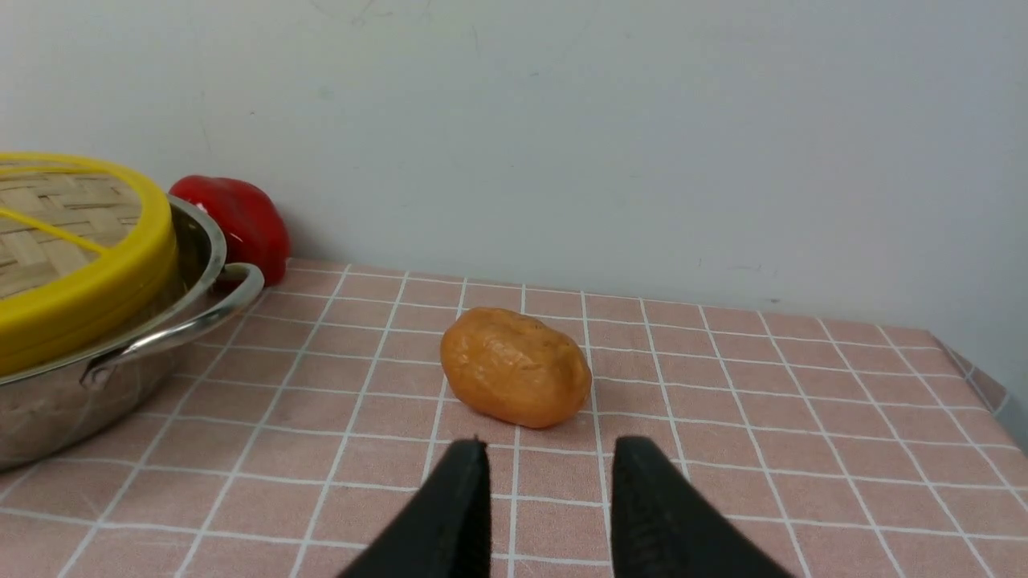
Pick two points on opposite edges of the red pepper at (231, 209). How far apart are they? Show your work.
Actual size ≈ 9.1 cm
Edges: (202, 175), (285, 272)
Apparent size = sqrt((285 - 202)^2 + (272 - 175)^2) = 128 px
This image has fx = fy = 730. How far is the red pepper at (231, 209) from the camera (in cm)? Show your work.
Depth = focal length * actual size / apparent size = 730 * 9.1 / 128 = 51.9 cm
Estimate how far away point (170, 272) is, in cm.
41.4
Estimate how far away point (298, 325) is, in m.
0.515
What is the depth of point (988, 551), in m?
0.375
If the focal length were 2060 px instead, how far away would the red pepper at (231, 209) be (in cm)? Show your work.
Depth = focal length * actual size / apparent size = 2060 * 9.1 / 128 = 146.5 cm
